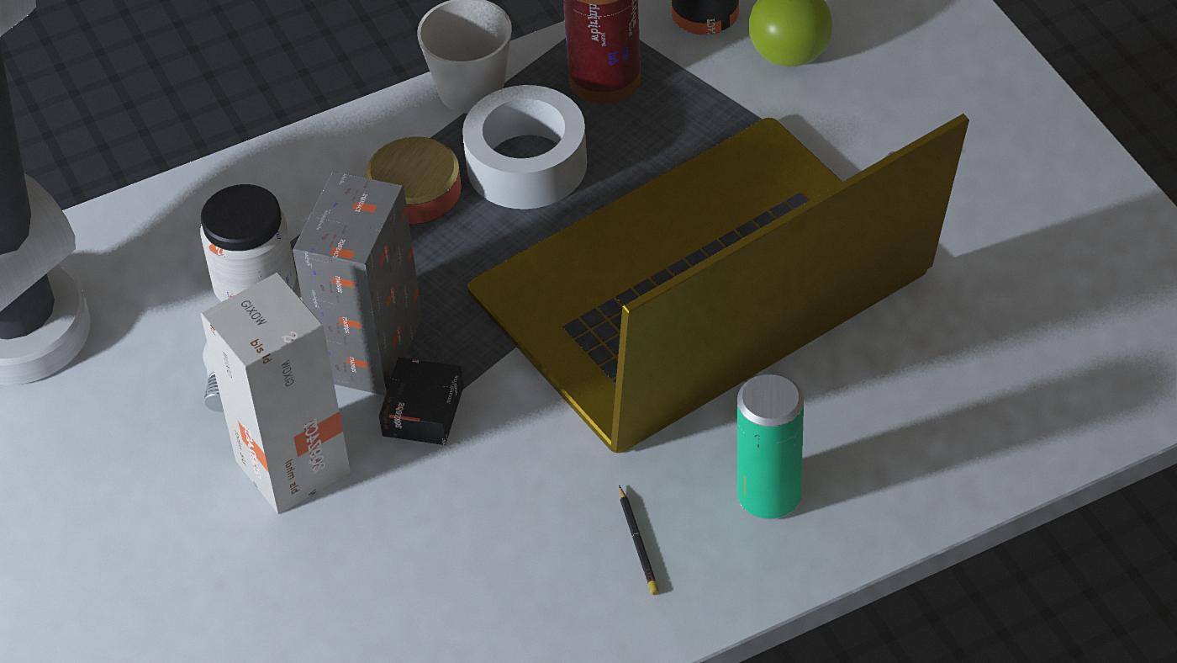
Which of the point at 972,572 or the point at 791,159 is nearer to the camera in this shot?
the point at 791,159

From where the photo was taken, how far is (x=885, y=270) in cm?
232.5

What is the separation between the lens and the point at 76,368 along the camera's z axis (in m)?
2.361

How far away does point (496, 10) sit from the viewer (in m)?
2.519

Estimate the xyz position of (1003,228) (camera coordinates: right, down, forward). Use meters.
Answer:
(0.374, -0.093, 2.418)

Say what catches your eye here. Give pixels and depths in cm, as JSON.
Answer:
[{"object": "box", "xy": [421, 400], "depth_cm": 228.1}, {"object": "jar", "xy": [245, 239], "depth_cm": 232.0}]

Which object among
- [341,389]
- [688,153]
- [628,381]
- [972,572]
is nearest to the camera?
[628,381]

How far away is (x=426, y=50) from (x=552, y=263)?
24.7cm

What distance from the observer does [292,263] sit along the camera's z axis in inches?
94.03

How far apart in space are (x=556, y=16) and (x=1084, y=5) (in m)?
0.700

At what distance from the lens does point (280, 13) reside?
361.1 centimetres

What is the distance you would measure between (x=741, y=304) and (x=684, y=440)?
0.147 meters

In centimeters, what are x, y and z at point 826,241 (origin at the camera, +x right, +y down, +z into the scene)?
(19.6, -7.4, 220.9)

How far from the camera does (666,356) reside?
218.5 cm

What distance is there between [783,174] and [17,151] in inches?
27.46

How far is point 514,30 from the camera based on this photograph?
11.713 ft

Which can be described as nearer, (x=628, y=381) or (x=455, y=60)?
(x=628, y=381)

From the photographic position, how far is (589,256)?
240.2cm
